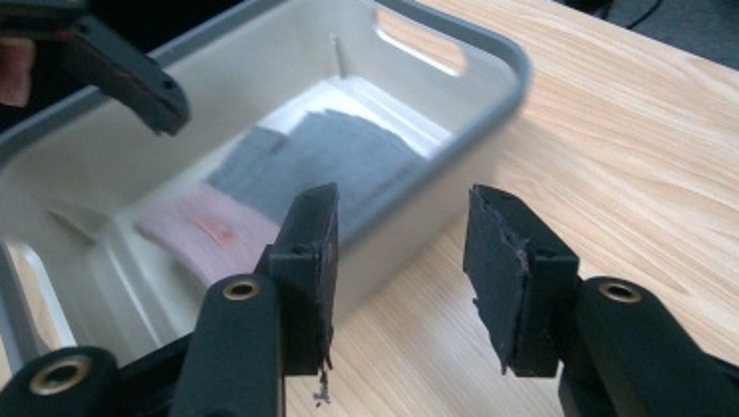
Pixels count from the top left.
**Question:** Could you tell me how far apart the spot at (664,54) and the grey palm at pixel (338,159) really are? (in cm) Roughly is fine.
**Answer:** Around 27 centimetres.

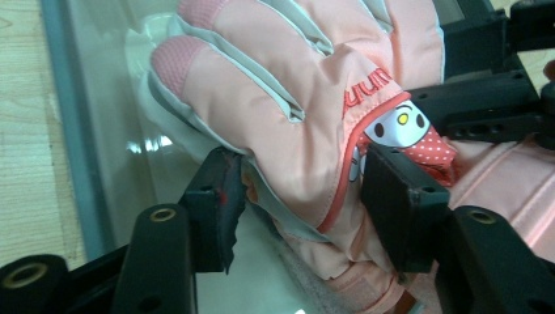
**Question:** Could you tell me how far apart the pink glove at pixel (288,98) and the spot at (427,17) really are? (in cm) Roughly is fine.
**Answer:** Around 7 centimetres.

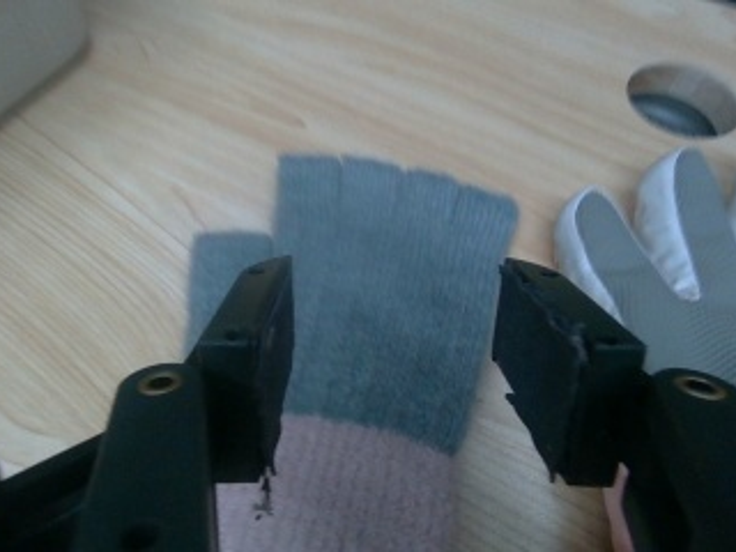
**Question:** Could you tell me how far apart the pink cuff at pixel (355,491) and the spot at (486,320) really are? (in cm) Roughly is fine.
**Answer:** Around 7 centimetres.

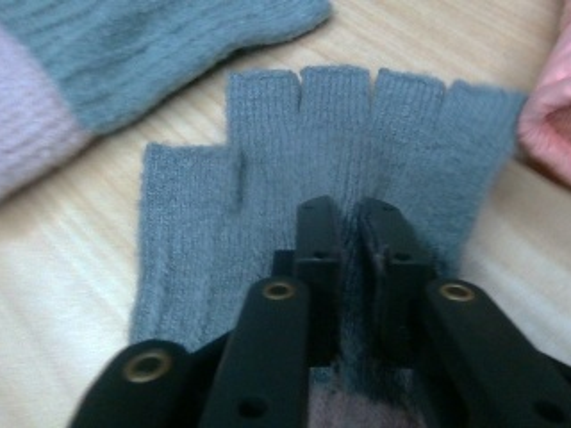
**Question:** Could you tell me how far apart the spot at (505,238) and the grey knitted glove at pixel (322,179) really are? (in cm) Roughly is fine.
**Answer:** Around 6 centimetres.

